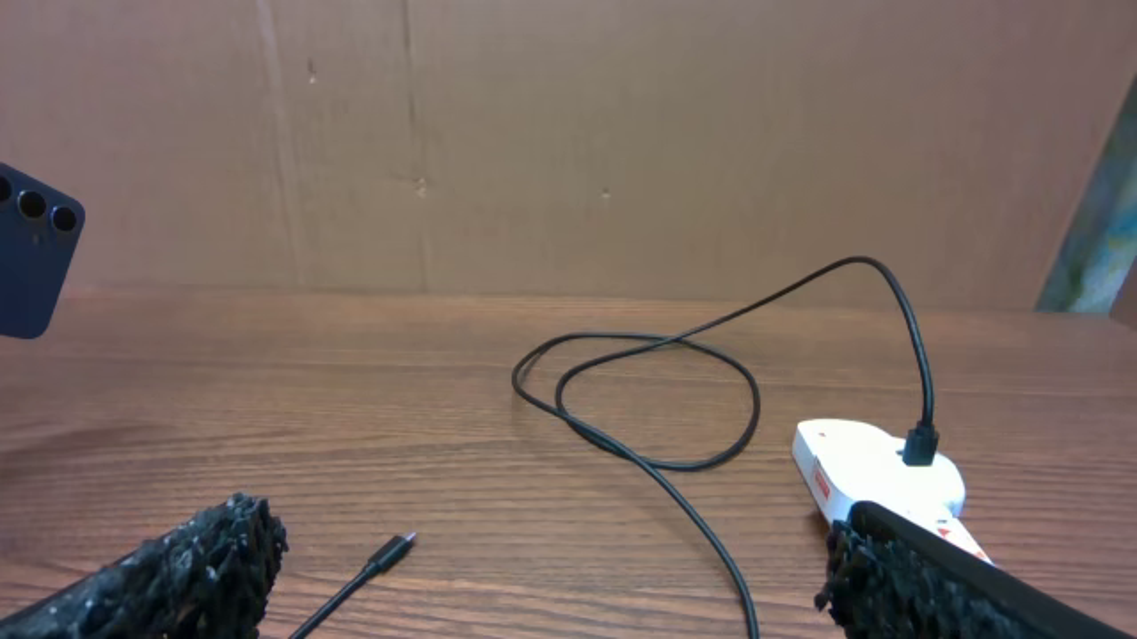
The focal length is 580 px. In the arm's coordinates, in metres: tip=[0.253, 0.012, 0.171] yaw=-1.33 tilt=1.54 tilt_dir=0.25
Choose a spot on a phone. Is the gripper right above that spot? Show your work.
Phone: pixel (41, 213)
Spot straight below the gripper: below the picture
Offset right in the picture ≈ -0.262 m
Offset up in the picture ≈ 0.204 m
Picture right, in the arm's axes = (cos(yaw), sin(yaw)) = (cos(-1.33), sin(-1.33)) = (0.238, -0.971)
Picture up, in the arm's axes = (-sin(yaw), cos(yaw)) = (0.971, 0.238)
Move = offset right * picture right + offset up * picture up = -0.262 * (0.238, -0.971) + 0.204 * (0.971, 0.238) = (0.136, 0.303) m
Target = tip + move = (0.253, 0.012) + (0.136, 0.303) = (0.389, 0.315) m
Distance to move = sqrt(0.136^2 + 0.303^2) = 0.332 m
Lined up (within 0.02 m)? 0.332 >= 0.02, so no
